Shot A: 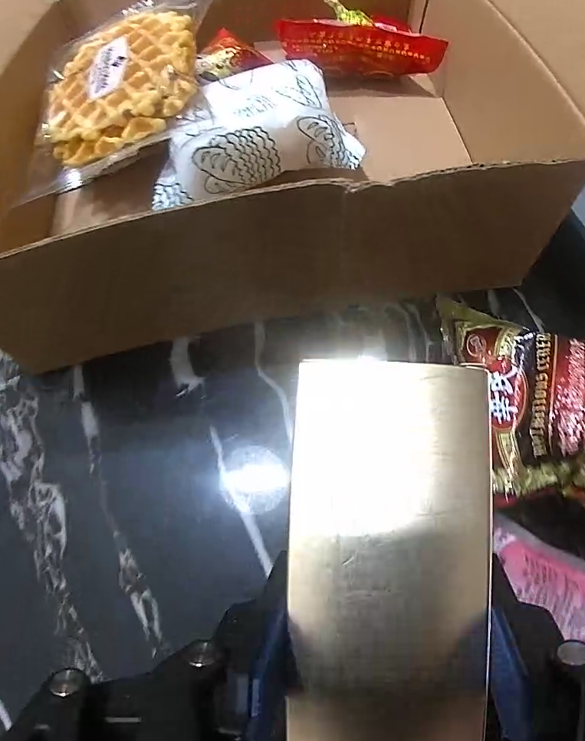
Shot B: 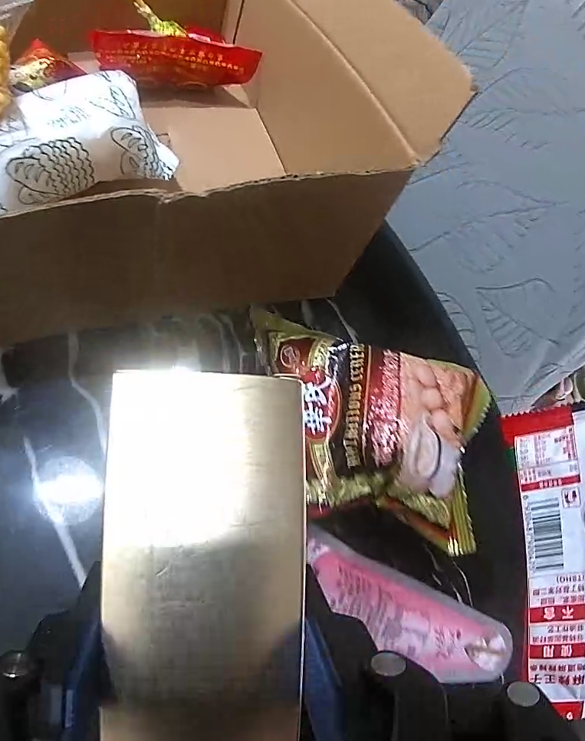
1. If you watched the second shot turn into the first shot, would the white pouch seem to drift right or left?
right
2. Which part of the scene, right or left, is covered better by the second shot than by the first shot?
right
